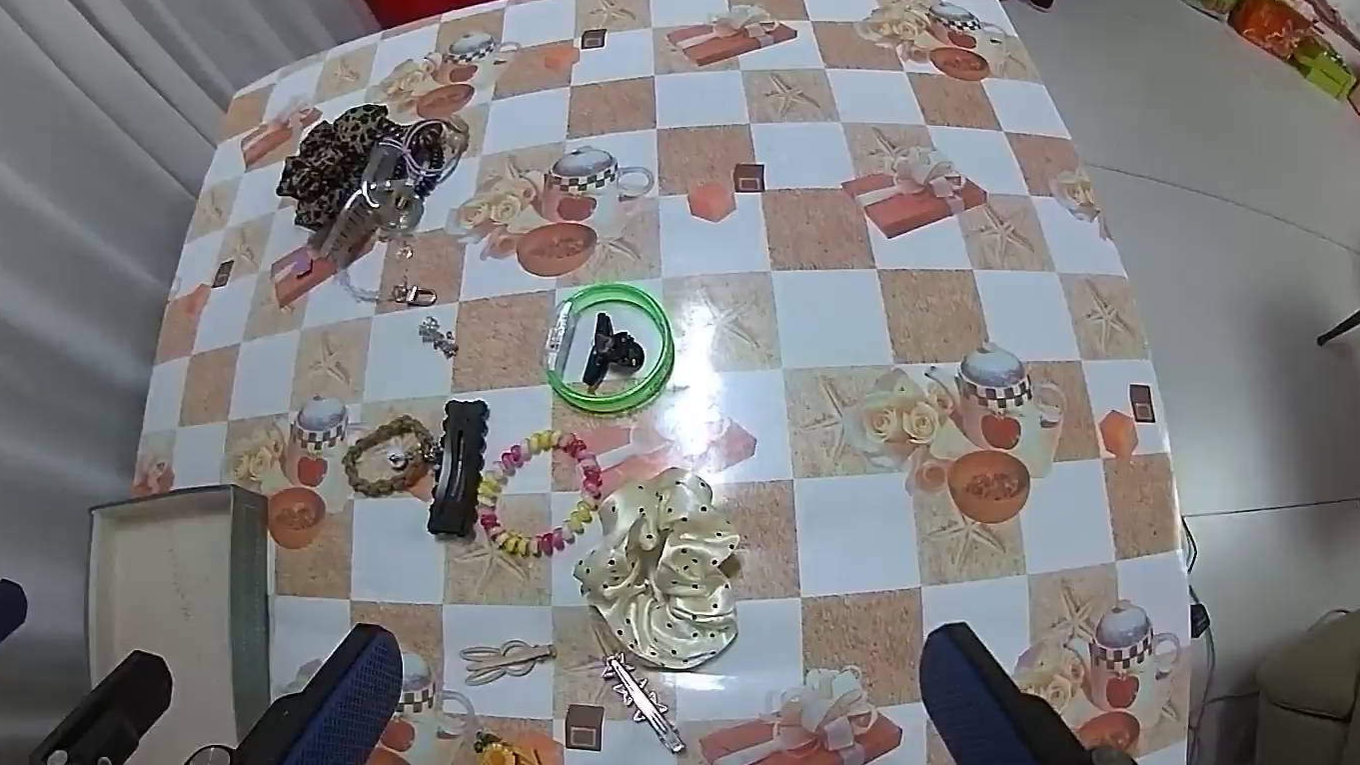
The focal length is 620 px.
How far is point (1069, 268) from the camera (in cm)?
33.5
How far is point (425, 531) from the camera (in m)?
0.343
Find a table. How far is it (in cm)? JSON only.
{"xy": [875, 294], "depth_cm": 34.7}
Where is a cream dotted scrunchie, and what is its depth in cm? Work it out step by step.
Location: (666, 569)
Edges: (597, 613), (737, 535)
Size in pixels = sqrt((737 - 597)^2 + (613 - 535)^2) = 160 px
Real size ≈ 7.8 cm
Depth = focal length * real size / size in pixels = 620 * 7.8 / 160 = 30.2 cm
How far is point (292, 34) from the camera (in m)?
0.750
